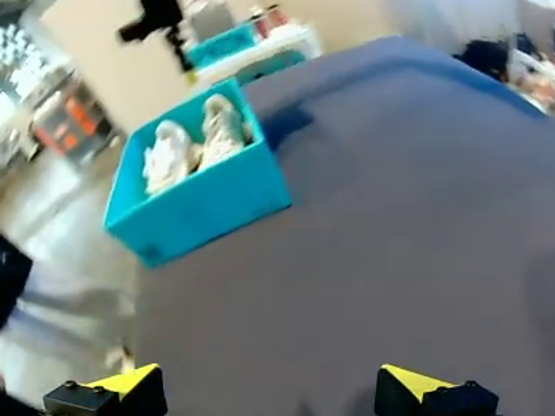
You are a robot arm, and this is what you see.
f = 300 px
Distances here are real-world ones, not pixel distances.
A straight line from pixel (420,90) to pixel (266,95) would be 0.449 meters long.
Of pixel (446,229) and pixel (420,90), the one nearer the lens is pixel (446,229).
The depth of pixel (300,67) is 0.960 meters.
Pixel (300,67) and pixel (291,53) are 0.975 meters apart.
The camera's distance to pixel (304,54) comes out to 1.757 meters.
